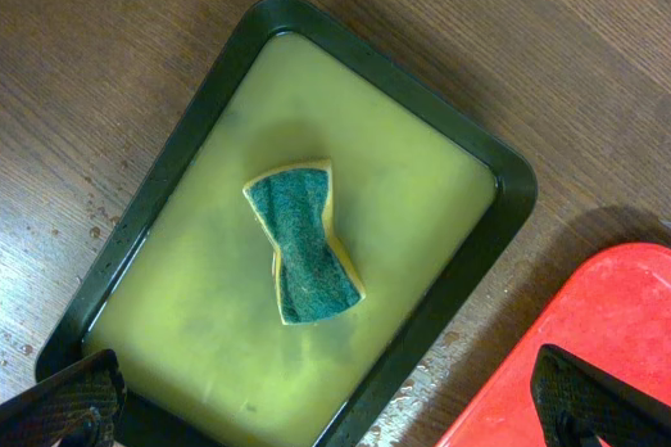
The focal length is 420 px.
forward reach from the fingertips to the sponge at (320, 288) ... 13 cm
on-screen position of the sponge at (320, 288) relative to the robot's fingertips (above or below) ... Above
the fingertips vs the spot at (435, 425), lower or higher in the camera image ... Higher
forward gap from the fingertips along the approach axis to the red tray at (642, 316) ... 16 cm
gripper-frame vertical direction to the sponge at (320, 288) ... Down
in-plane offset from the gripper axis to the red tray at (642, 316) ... Right 21 cm; down 11 cm
